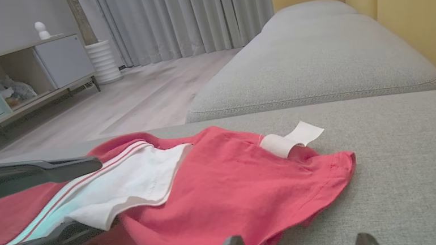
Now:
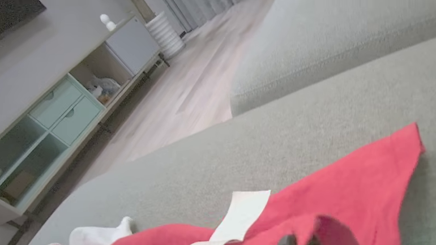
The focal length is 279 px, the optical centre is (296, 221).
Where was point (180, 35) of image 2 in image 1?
[120, 68]
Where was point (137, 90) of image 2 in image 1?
[55, 105]
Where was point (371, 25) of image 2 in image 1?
[327, 83]
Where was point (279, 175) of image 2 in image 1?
hidden
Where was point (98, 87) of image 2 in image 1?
[8, 89]
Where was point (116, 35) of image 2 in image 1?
[48, 45]
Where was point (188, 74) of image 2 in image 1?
[122, 102]
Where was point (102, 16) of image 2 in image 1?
[38, 24]
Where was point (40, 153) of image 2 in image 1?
out of view
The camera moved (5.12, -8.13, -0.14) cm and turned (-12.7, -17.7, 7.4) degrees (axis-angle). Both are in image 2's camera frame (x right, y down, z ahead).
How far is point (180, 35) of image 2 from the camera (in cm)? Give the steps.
In image 1: (120, 68)
Lens distortion: small
Corrected for the turn = (120, 68) rotated by (12.7, 17.7, -7.4) degrees = (187, 27)
Disparity in y = 27 - 35 = -8 px, too small to triangulate
Depth: about 324.9 cm
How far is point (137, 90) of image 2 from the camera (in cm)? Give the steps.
In image 1: (55, 105)
Lens distortion: too large to triangulate
Depth: about 266.0 cm
